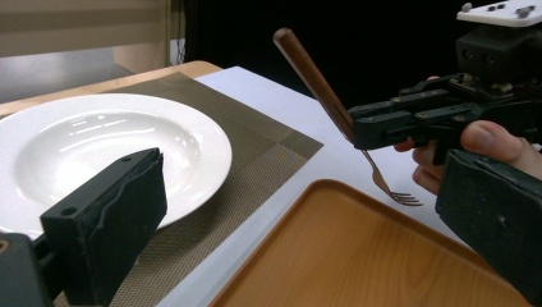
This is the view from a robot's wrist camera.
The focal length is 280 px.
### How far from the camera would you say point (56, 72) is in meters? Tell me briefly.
Roughly 1.872m.

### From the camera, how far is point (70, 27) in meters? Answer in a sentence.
It's roughly 1.324m from the lens.

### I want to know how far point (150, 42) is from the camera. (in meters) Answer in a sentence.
I'd estimate 1.863m.

